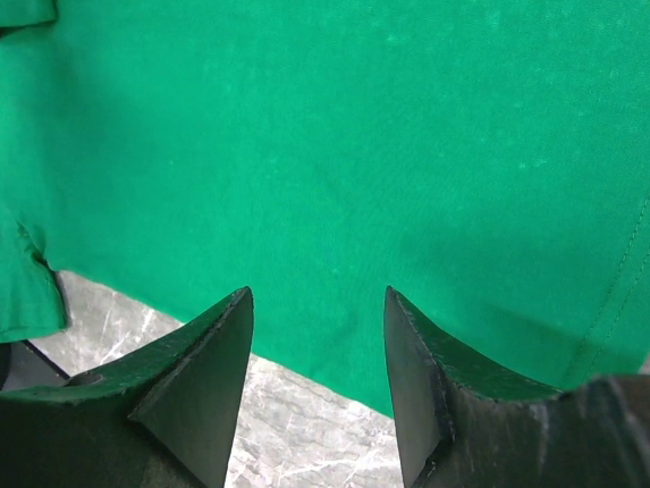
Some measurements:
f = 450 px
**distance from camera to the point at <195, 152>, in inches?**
around 10.2 inches

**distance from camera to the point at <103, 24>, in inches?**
around 11.3 inches

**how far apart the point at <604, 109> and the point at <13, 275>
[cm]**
around 42.9 centimetres

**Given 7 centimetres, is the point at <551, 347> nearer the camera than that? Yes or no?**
no

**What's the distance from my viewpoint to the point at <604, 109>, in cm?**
around 15.4 centimetres

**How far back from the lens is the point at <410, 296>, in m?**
around 0.200 metres

